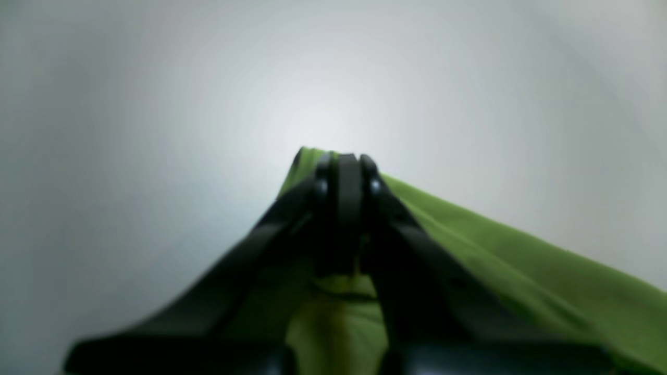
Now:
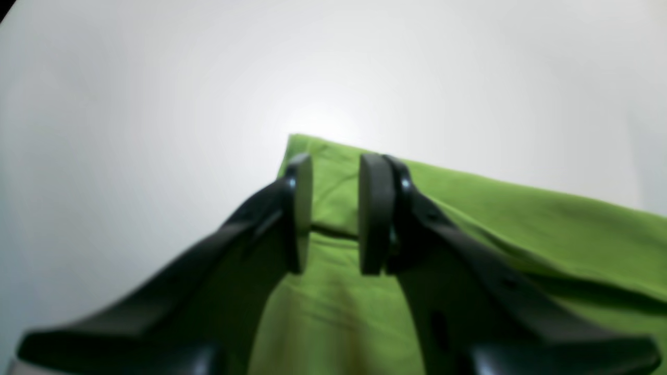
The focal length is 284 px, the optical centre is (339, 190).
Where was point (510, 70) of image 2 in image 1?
[566, 109]
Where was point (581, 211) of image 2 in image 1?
[631, 304]
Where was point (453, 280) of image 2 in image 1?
on the gripper
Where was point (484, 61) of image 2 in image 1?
[537, 93]
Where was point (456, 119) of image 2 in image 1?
[499, 162]
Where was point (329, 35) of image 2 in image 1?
[356, 25]
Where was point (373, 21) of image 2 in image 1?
[413, 18]
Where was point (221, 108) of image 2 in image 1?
[199, 97]
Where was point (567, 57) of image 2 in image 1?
[628, 105]
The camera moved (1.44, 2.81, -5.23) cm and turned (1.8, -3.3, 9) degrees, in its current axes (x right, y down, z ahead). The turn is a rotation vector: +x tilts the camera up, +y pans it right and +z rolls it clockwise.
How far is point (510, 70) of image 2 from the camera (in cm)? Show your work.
Same point in image 1: (566, 109)
Lens distortion: small
With the camera's turn undone = (566, 109) rotated by (-1.8, 3.3, -9) degrees = (576, 78)
Parallax in x = 576 − 510 = 66 px
Pixels from centre = 576 − 339 = 237 px
Depth = (focal length × move right − pixels from centre × move ahead) ÷ parallax = (284 × 1.44 − 237 × (-5.23)) ÷ 66 = (408.96 − (-1239.51)) ÷ 66 = 1648.47 ÷ 66 = 25.0 cm
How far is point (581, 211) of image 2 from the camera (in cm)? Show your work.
Same point in image 1: (631, 304)
Lens distortion: too large to triangulate
Depth by eye ≈ 20.3 cm
